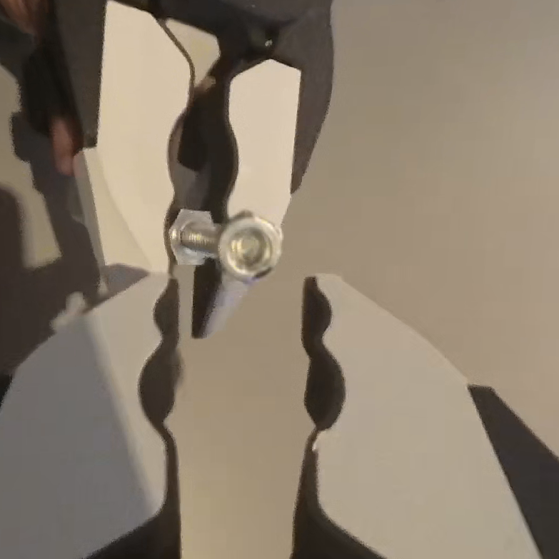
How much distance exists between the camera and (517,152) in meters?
0.402

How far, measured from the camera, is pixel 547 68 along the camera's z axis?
0.431m

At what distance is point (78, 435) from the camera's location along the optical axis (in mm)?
80

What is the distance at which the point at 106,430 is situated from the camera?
81 millimetres

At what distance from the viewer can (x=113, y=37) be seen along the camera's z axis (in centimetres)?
16.0

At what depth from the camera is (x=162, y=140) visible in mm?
167

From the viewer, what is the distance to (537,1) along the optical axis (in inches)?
17.40

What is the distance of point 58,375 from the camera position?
0.297 ft

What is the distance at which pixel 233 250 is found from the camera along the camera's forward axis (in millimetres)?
147
